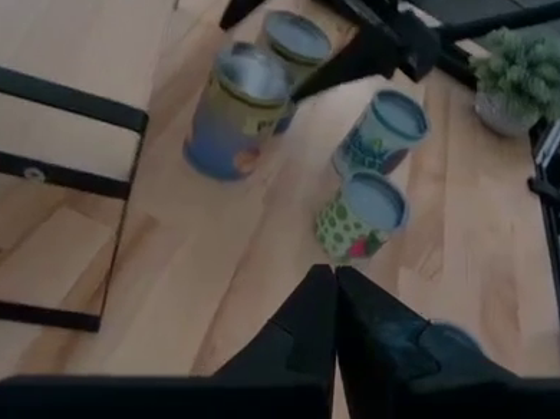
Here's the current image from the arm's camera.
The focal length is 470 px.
[request] Would it be false to say the silver-topped cylindrical can at [247, 89] is to the left of the silvery-topped can at [388, 131] from the camera's view?
1) yes 2) no
[reply] 2) no
[request] If this photo were flipped horizontally, which side of the silver-topped cylindrical can at [247, 89] would the silvery-topped can at [388, 131] appear on, left or right?
1) right 2) left
[reply] 2) left
